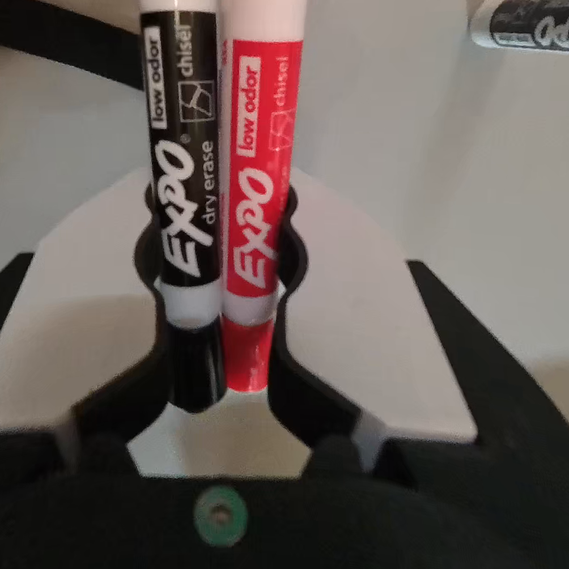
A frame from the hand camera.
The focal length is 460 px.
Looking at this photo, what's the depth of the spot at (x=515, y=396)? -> About 8 centimetres
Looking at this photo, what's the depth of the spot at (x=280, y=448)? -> About 29 centimetres
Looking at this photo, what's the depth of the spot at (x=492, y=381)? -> About 8 centimetres
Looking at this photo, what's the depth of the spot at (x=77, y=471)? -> About 7 centimetres
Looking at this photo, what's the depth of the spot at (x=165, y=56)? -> About 9 centimetres
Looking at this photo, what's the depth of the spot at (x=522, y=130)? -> About 20 centimetres
